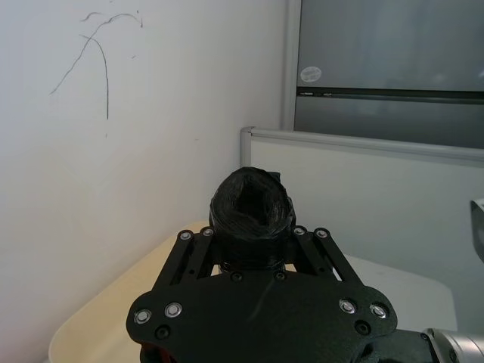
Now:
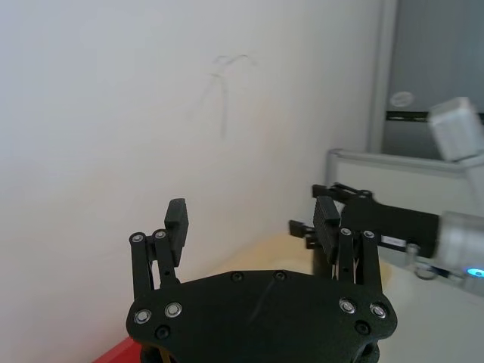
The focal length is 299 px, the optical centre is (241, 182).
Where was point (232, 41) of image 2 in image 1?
out of view
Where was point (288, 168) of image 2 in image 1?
[197, 150]
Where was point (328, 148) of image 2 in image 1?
[240, 126]
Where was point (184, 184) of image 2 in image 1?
[59, 181]
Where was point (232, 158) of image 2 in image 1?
[125, 143]
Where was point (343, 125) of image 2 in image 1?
[255, 101]
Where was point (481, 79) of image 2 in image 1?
[378, 56]
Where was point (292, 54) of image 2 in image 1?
[191, 18]
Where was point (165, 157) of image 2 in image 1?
[22, 148]
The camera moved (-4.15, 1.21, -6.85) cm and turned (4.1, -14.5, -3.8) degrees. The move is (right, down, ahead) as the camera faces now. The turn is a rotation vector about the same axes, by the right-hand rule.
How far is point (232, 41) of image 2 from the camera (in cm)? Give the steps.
Same point in image 1: out of view, so can't triangulate
Depth by eye ≈ 51.7 cm
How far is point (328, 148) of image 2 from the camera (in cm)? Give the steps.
Same point in image 1: (240, 126)
Lens distortion: small
With the camera's turn undone = (240, 126) rotated by (-4.1, 14.5, 3.8) degrees = (320, 149)
Parallax in x = 320 − 328 = -8 px, too small to triangulate
Depth by eye ≈ 88.1 cm
